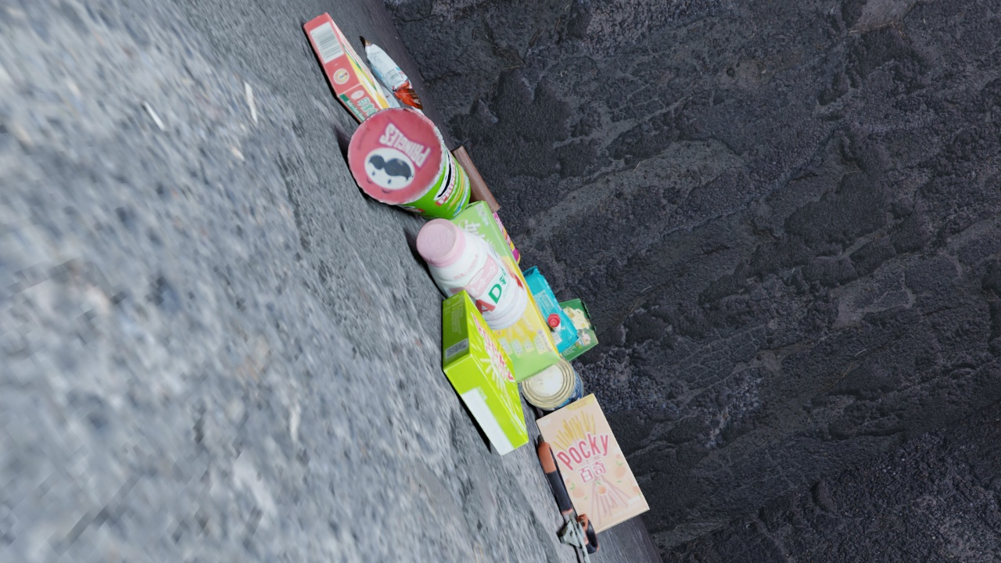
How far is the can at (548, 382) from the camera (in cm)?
97.4
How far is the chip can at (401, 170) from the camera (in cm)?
64.0
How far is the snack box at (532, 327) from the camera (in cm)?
88.4
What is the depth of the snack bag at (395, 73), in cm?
84.6
